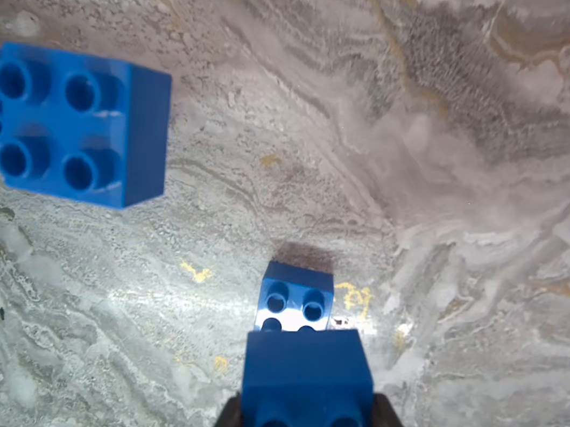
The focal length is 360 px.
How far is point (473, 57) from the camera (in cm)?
15.2
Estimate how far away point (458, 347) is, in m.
0.179
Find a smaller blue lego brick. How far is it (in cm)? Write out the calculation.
Position in the image: (307, 393)
Edge pixels: (243, 415), (370, 411)
Span in pixels = sqrt((370 - 243)^2 + (415 - 411)^2) = 127 px
Real span ≈ 3.0 cm
Depth = focal length * real span / span in pixels = 360 * 3.0 / 127 = 8.5 cm
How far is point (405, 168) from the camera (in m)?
0.163
